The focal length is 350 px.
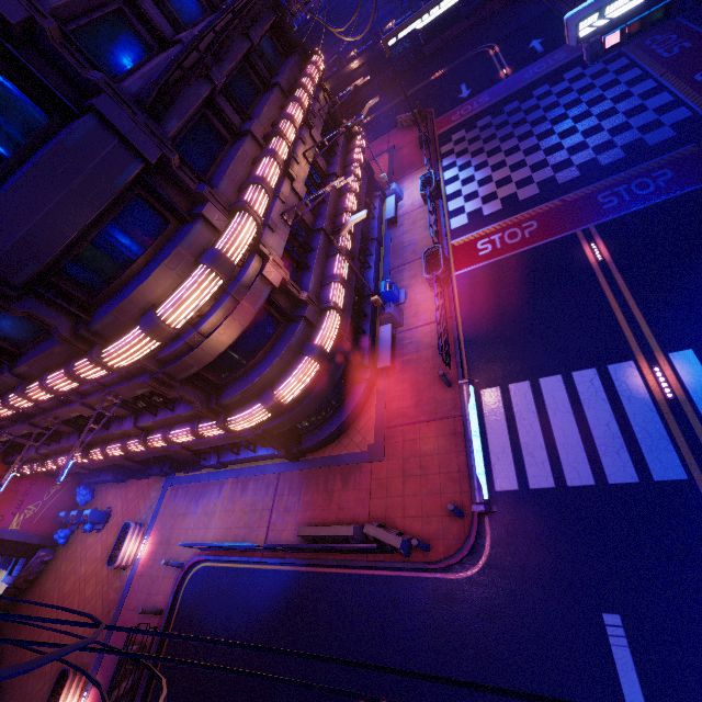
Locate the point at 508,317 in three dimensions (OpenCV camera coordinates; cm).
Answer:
(666, -141, 1484)

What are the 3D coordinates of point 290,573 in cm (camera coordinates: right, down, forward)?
(-238, 870, 1374)

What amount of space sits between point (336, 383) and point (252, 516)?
23.7 ft

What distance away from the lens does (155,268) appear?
9.30 meters

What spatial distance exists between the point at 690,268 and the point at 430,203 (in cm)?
1256

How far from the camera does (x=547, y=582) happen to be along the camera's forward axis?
9.55 m

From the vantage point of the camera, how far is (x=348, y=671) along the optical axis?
35.7 feet

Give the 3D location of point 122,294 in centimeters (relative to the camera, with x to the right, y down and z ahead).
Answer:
(-613, -152, 941)

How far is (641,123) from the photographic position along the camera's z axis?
1686 centimetres

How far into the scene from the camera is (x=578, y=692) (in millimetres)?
8203

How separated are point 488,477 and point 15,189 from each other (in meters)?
14.6

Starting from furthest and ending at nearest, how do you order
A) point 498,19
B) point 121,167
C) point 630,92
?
point 498,19 > point 630,92 > point 121,167

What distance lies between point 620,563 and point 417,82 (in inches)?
1685

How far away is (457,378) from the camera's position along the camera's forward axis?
46.9ft

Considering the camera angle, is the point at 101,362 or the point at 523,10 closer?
the point at 101,362

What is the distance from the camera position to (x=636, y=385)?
432 inches

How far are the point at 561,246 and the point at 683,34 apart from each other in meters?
15.3

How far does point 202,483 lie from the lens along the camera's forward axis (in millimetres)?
19203

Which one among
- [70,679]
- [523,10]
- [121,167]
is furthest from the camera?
[523,10]

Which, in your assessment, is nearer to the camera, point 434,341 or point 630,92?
point 434,341

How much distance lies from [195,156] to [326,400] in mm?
10206

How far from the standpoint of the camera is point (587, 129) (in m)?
18.6

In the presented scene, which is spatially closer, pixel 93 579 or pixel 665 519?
pixel 665 519
